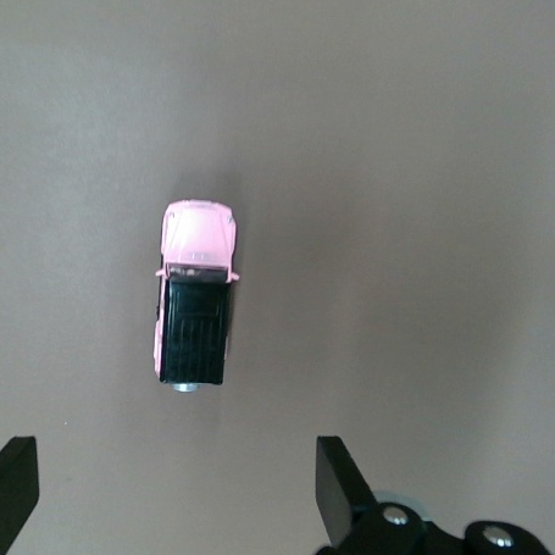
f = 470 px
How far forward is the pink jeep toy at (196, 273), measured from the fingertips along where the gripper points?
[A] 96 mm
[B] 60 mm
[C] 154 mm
C
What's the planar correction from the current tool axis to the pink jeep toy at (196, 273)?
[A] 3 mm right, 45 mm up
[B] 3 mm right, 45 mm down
A
